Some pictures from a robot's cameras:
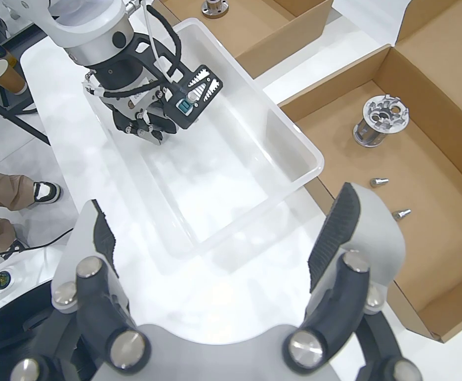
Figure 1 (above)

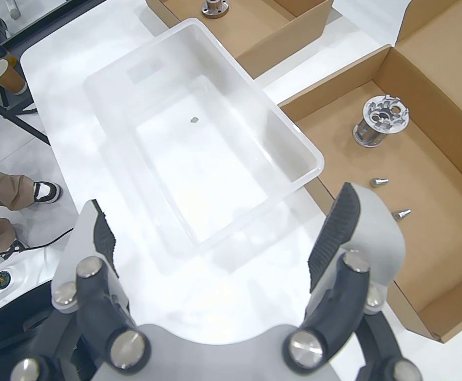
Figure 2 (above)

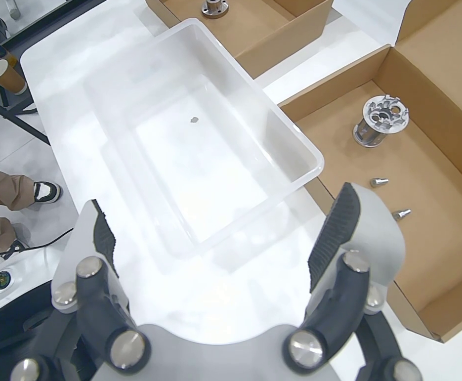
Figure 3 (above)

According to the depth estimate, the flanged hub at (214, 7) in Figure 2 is 45.0 cm from the camera.
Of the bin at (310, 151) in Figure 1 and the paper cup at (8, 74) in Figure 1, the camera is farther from the paper cup.
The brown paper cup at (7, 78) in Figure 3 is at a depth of 65.7 cm.
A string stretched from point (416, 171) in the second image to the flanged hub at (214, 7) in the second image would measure 47.5 cm.
